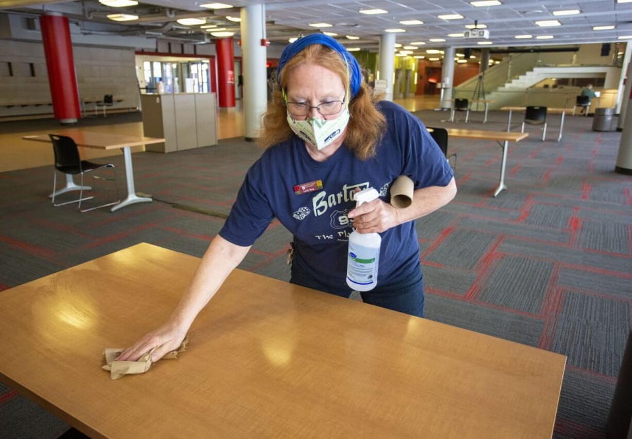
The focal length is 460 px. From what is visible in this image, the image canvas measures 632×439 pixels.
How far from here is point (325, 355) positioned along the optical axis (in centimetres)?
109

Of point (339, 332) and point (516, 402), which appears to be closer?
point (516, 402)

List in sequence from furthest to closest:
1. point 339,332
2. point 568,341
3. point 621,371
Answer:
point 568,341 → point 621,371 → point 339,332

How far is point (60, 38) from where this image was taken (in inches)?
486

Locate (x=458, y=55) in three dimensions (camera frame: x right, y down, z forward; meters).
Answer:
(9.56, -11.00, 31.23)

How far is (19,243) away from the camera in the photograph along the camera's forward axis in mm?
3957

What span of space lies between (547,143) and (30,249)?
9833mm

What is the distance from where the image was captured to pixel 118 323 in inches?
49.2

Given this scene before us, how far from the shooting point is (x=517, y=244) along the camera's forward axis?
3.97 m

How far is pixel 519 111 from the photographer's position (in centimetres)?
1866

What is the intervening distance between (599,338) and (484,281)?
832 mm

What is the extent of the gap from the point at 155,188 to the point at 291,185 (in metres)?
5.11

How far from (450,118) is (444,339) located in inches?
616

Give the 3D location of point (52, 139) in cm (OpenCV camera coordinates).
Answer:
(-281, -86, 495)

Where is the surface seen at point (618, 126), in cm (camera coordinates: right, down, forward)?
(827, -255, 1267)

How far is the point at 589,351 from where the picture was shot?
243 centimetres

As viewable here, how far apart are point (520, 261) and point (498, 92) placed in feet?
63.5

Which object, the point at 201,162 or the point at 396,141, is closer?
the point at 396,141

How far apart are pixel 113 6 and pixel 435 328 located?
13777mm

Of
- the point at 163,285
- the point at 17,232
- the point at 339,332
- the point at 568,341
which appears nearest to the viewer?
the point at 339,332

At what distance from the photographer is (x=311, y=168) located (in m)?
1.33

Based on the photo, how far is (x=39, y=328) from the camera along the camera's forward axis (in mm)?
1218

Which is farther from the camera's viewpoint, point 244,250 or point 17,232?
point 17,232
